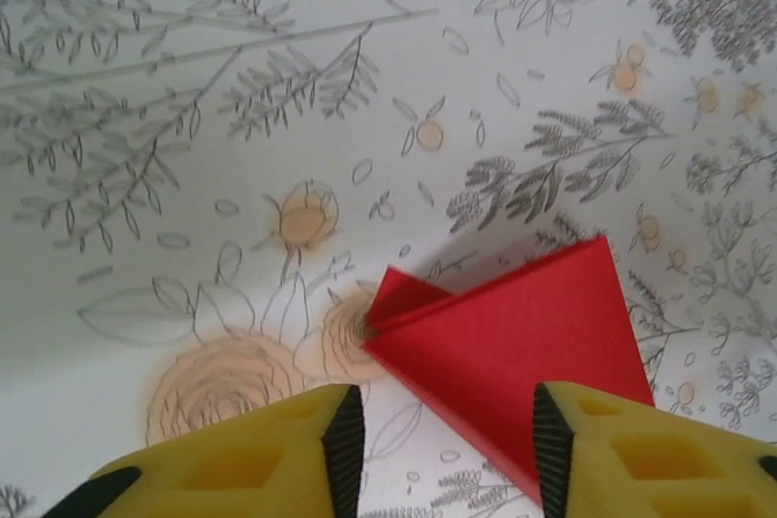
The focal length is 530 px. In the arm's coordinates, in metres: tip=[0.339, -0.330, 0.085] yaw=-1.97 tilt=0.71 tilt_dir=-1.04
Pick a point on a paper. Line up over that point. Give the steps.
Paper: pixel (522, 341)
Where the gripper would land: (342, 352)
Offset right in the image ≈ 0.054 m
Offset up in the image ≈ 0.001 m
Image right, in the arm's axes = (cos(yaw), sin(yaw)) = (cos(-1.97), sin(-1.97)) = (-0.389, -0.921)
Image up, in the arm's axes = (-sin(yaw), cos(yaw)) = (0.921, -0.389)
Move = offset right × image right + offset up × image up = 0.054 × (-0.389, -0.921) + 0.001 × (0.921, -0.389) = (-0.020, -0.050) m
Goal = tip + move = (0.339, -0.330) + (-0.020, -0.050) = (0.319, -0.380) m
Distance to move = √((-0.020)² + (-0.050)²) = 0.054 m
Lined up already (within 0.02 m)? 0.054 ≥ 0.02, so no
